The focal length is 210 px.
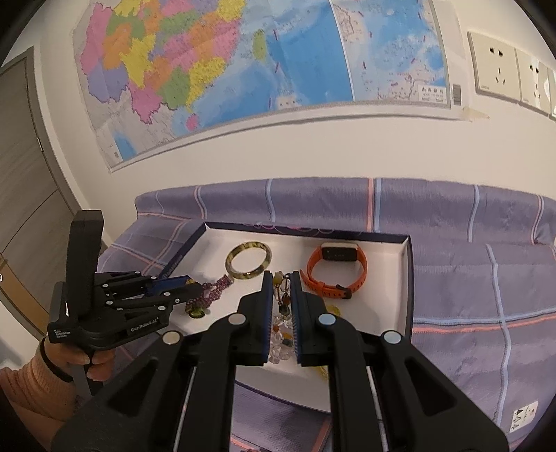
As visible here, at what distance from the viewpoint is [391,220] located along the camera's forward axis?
288 mm

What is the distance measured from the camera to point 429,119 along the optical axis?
0.665ft

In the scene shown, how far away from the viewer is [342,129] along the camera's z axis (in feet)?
0.871

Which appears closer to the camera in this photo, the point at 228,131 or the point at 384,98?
the point at 384,98

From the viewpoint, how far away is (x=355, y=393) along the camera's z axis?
4.0 centimetres

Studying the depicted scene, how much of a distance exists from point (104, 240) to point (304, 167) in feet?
4.997

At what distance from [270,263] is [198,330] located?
0.123 meters

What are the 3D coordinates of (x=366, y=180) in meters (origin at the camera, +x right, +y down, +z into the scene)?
(0.124, -0.062, 0.286)

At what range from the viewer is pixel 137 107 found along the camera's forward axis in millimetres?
356

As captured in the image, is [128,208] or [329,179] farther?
[128,208]

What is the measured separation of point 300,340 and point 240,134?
0.331 metres

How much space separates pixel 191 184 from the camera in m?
0.452

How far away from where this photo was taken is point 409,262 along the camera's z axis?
0.186 metres

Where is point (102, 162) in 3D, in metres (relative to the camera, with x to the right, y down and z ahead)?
(-0.673, -0.234, 0.576)

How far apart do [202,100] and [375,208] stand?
33.0cm

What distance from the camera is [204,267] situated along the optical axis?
294 millimetres

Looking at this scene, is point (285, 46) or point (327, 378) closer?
point (327, 378)

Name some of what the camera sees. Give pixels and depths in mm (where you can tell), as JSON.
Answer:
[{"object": "grey wood-grain door", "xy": [21, 180]}, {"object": "large multicoloured paper map", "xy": [244, 63], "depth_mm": 240}, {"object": "plain cream-painted wall", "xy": [313, 145], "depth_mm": 297}]
